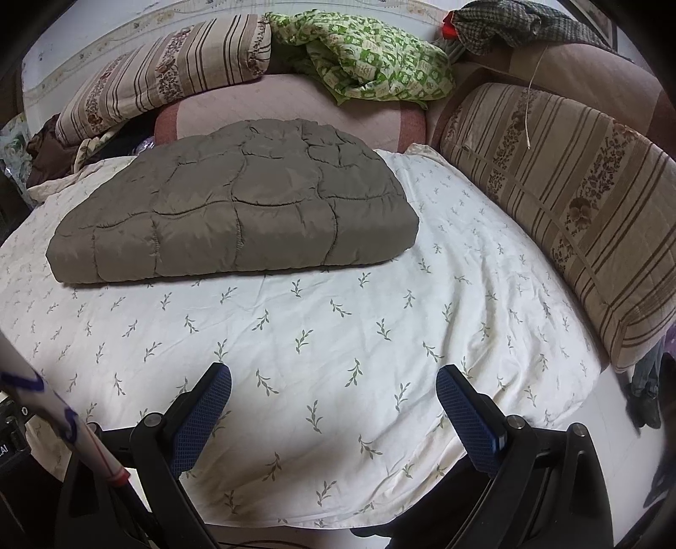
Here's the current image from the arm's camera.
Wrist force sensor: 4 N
> What's the z-distance of the spot at (x=414, y=96) from the camera? Roughly is fine. Reply in plain English.
0.54m or so.
> Which one's further back, the pink cushion @ (x=287, y=105) or the spot at (x=230, y=313)? Reply in plain English.
The pink cushion @ (x=287, y=105) is deeper.
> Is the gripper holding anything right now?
No, its jaws are empty.
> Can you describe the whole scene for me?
The view looks over a bed-like surface covered with a white sheet that has a small leafy sprig pattern, with a folded quilt lying on it. Striped and pinkish cushions line the back and right side, with a green and white patterned bundle and some dark cloth piled on top. A pale floor shows at the lower right.
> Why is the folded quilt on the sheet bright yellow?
It isn't yellow; it's greyish brown.
> is the spot at (x=396, y=341) behind the spot at (x=496, y=179) depth-wise
No.
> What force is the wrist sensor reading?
4 N
